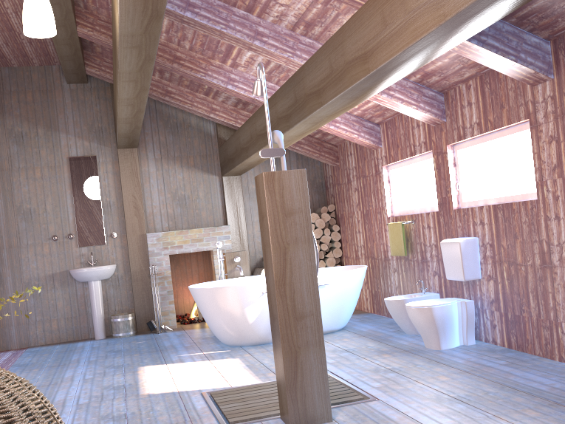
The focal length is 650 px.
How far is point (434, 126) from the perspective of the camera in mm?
6112

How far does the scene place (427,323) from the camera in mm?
5409

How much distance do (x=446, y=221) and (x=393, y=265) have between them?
145cm

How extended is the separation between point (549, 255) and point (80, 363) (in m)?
4.72

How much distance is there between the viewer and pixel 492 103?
5142mm

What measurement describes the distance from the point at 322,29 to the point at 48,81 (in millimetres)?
4781

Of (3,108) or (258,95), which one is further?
(3,108)

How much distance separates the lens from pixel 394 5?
341 centimetres

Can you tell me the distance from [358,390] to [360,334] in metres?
2.26

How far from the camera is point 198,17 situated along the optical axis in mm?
5426

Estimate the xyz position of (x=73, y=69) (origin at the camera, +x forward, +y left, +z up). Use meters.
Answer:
(8.10, 2.55, 1.74)

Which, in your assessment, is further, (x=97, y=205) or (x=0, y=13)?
(x=97, y=205)

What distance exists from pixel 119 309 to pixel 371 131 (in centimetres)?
412

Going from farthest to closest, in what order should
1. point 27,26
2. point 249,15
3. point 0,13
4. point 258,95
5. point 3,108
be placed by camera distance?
1. point 3,108
2. point 0,13
3. point 249,15
4. point 258,95
5. point 27,26

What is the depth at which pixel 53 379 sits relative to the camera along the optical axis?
238 inches

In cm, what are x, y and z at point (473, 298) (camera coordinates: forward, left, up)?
(568, -168, -76)

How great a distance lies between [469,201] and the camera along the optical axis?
5741 millimetres

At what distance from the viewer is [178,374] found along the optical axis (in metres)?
5.64

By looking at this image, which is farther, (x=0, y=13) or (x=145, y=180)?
(x=145, y=180)

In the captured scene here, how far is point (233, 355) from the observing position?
6235 mm

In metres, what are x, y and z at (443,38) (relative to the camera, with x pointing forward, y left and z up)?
(3.20, -0.78, 0.84)

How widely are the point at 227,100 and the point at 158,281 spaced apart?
8.32 ft

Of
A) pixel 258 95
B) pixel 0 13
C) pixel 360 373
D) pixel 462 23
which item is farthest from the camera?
pixel 0 13
